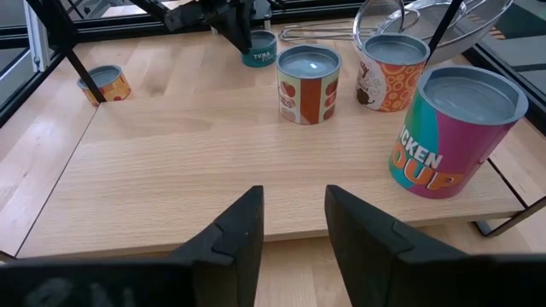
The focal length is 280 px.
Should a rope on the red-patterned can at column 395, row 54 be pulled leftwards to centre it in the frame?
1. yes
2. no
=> 1
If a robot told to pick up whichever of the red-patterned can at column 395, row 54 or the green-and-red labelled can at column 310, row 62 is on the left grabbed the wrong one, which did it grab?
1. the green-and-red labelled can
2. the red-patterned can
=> 2
